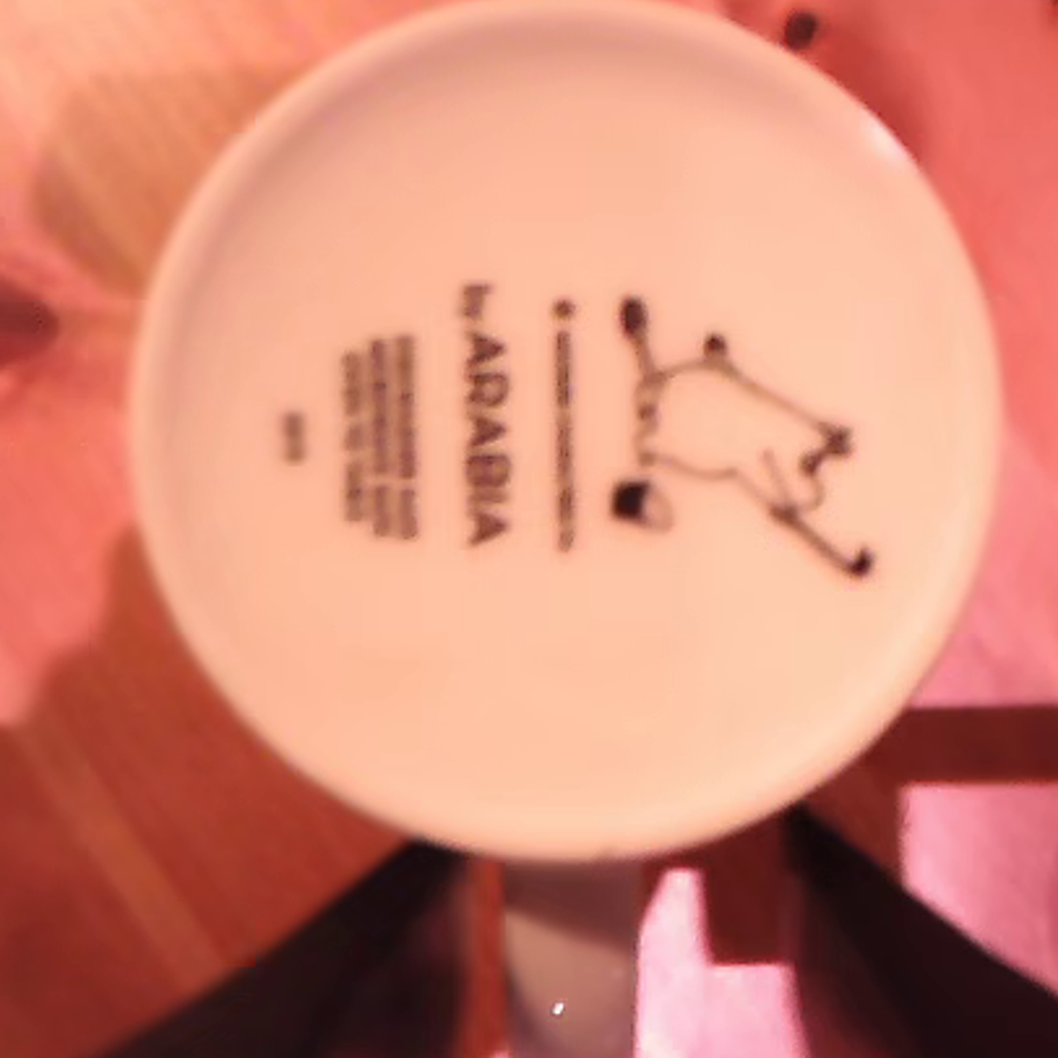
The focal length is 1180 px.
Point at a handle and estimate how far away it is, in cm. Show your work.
Position in the image: (561, 968)
Opposite edges: (506, 974), (637, 974)
Apparent size = 637 - 506 = 131 px
Physical size ~ 1.3 cm
Depth = focal length * physical size / apparent size = 1180 * 1.3 / 131 = 11.7 cm
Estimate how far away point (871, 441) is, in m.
0.09
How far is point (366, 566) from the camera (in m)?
0.09
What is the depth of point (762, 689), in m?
0.09
